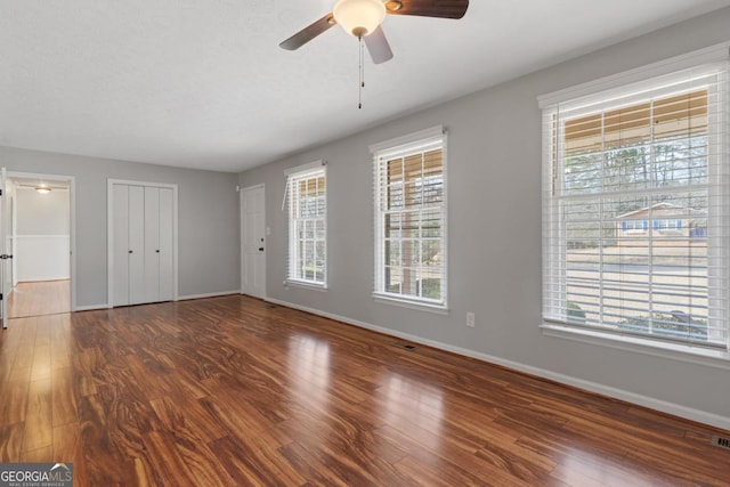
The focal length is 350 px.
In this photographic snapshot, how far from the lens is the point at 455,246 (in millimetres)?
3479

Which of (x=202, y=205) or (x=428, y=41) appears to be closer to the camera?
(x=428, y=41)

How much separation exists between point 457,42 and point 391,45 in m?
0.46

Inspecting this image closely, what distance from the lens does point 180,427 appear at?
2.14 m

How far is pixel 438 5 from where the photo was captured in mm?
1651

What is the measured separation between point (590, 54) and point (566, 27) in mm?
476

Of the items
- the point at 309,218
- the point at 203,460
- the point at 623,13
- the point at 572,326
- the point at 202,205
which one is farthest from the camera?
the point at 202,205

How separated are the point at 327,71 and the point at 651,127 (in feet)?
7.86

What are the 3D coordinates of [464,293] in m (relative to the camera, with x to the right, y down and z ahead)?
(0.97, 0.49, 3.41)

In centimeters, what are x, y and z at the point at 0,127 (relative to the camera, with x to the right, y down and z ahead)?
(-432, -138, 415)

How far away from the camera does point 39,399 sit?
2.48m

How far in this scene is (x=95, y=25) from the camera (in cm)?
222

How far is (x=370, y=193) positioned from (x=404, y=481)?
3.23 m

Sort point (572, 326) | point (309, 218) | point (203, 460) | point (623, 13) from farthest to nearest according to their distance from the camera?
1. point (309, 218)
2. point (572, 326)
3. point (623, 13)
4. point (203, 460)

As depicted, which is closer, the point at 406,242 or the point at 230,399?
the point at 230,399

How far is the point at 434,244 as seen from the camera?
12.3 ft

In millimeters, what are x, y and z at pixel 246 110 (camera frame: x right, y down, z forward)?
(-1253, -1416, 3721)

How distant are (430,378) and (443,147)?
2219mm

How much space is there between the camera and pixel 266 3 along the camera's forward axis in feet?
6.70

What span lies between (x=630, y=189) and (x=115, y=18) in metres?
3.55

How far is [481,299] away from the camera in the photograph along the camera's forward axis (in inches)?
129

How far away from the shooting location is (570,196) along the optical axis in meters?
2.71

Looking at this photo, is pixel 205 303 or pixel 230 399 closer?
pixel 230 399
